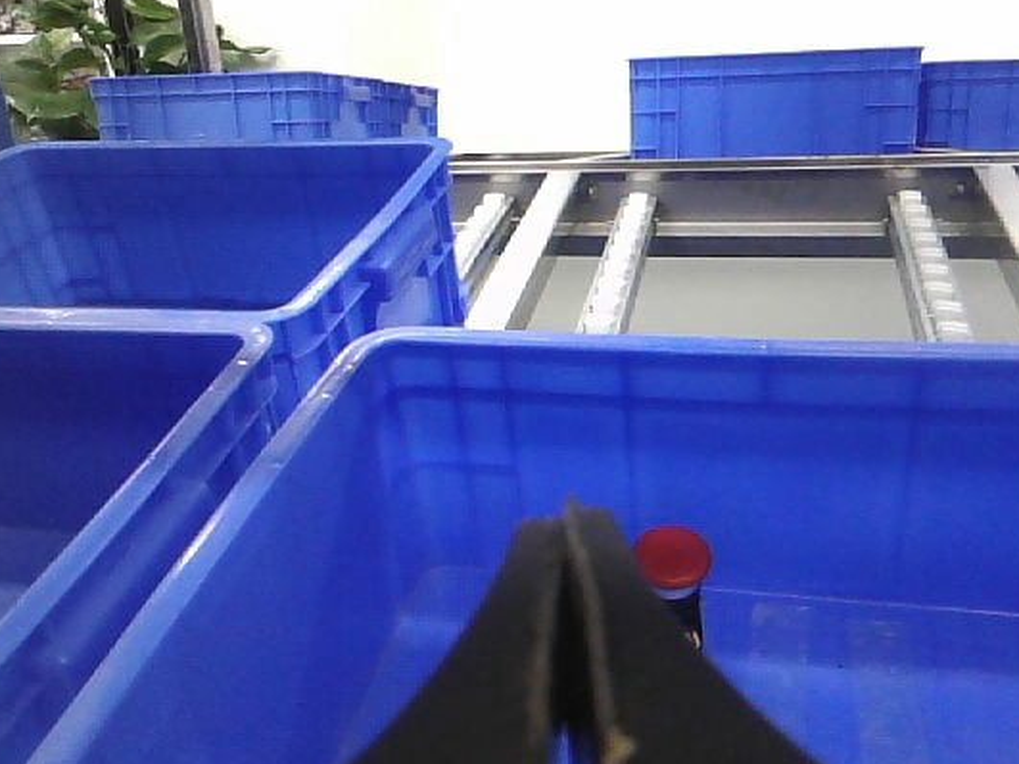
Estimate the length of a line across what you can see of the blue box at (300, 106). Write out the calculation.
Physical size ≈ 63.3 cm
Edge pixels: (98, 106), (436, 106)
Size in pixels = 436 − 98 = 338 px
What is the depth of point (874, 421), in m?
0.449
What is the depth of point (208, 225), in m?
0.859
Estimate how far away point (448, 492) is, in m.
0.527
